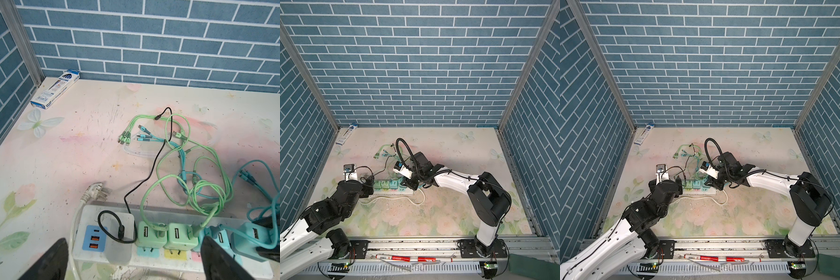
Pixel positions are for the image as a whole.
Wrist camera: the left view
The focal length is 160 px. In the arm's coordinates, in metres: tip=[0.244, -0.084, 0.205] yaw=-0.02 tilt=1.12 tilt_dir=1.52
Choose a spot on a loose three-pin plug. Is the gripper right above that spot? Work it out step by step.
Loose three-pin plug: at (97, 191)
Where the gripper would land: (124, 263)
Gap right in the image ≈ -0.055 m
Gap up in the image ≈ 0.121 m
Image right, in the arm's axes = (cos(yaw), sin(yaw)) = (cos(-0.02), sin(-0.02)) = (1.000, -0.020)
Image up, in the arm's axes = (-sin(yaw), cos(yaw)) = (0.020, 1.000)
Move = gap right × image right + gap up × image up = -0.055 × (1.000, -0.020) + 0.121 × (0.020, 1.000) = (-0.053, 0.122) m
New position = tip + move = (0.244, -0.084) + (-0.053, 0.122) = (0.191, 0.038) m
Distance to move = √((-0.053)² + 0.122²) = 0.133 m
Lined up (within 0.02 m)? 0.133 ≥ 0.02, so no
